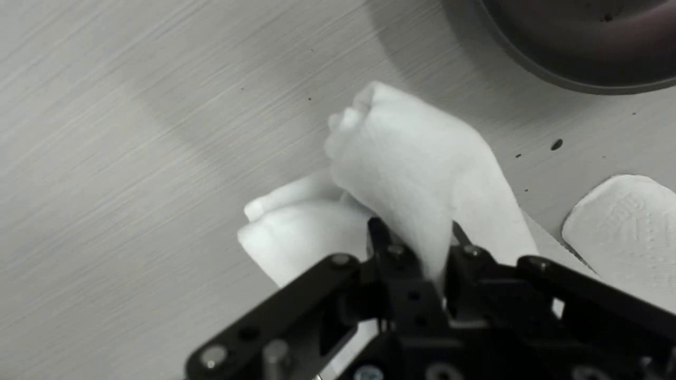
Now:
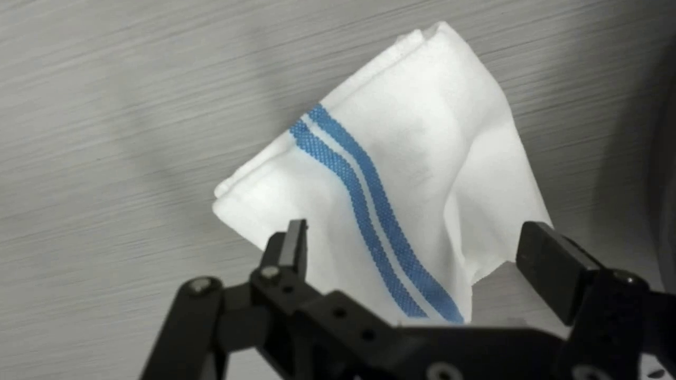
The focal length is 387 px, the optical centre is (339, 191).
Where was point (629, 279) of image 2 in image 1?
on the gripper
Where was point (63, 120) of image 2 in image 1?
out of view
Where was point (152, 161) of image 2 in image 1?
[71, 75]
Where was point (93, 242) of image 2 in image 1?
[55, 169]
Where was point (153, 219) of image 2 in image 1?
[95, 131]
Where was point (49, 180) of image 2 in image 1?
out of view
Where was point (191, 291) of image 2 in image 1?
on the gripper
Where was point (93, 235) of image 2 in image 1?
[51, 162]
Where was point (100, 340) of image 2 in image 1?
[99, 261]
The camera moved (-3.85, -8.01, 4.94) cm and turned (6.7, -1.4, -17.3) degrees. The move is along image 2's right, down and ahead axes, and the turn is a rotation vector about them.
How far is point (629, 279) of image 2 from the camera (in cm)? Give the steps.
Same point in image 1: it moves with the camera, so can't triangulate
Depth by eye ≈ 11.7 cm
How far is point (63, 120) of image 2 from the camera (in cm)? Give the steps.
Same point in image 1: out of view, so can't triangulate
Depth by eye ≈ 22.0 cm
